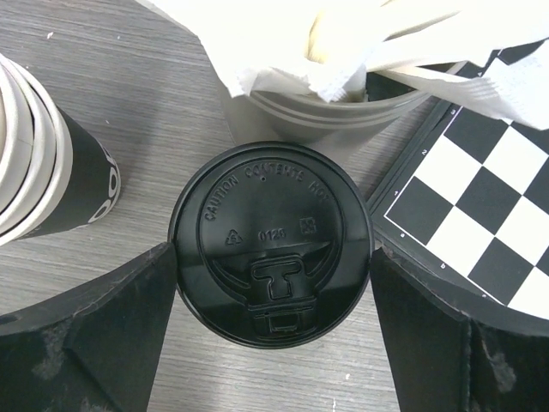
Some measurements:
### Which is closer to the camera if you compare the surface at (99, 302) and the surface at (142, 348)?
the surface at (99, 302)

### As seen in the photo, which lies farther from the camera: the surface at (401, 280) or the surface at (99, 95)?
the surface at (99, 95)

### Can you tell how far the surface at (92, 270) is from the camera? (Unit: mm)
~262 mm

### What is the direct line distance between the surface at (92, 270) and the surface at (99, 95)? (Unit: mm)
~126 mm

